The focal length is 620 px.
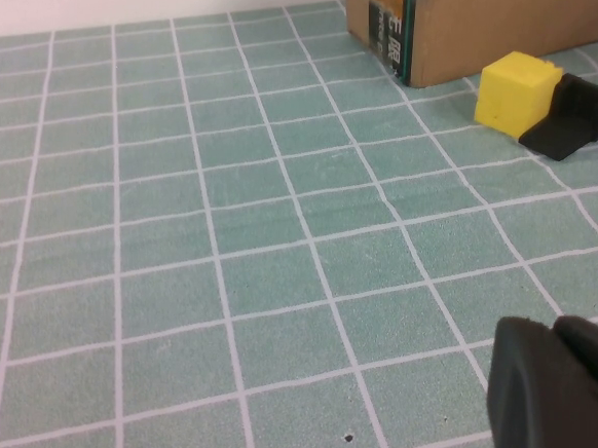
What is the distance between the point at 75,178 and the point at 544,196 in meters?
0.281

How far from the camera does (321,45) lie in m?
0.520

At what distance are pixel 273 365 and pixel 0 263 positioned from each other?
0.552 feet

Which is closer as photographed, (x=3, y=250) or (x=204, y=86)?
(x=3, y=250)

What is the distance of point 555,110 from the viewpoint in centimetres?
39.1

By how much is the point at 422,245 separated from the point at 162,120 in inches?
8.58

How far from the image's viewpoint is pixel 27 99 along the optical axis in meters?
0.483

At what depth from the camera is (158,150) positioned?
41.2 cm

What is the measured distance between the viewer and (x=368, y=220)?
0.340m

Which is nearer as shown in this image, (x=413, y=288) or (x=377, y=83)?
(x=413, y=288)

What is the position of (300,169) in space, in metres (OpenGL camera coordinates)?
(0.001, 0.034, -0.384)

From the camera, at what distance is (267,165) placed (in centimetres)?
38.9

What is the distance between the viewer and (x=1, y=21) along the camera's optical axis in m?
0.568

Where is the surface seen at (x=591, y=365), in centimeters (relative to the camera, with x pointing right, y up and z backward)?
(4.2, -2.1, -9.0)

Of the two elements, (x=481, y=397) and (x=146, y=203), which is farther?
(x=146, y=203)

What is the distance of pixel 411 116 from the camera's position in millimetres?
422

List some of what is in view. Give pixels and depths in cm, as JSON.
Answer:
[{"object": "yellow block", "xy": [515, 91], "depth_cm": 38.1}, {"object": "open cardboard box", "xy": [492, 23], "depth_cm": 44.4}, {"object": "notched black block", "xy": [574, 115], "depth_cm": 38.5}]

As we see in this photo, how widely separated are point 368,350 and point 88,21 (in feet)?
1.483
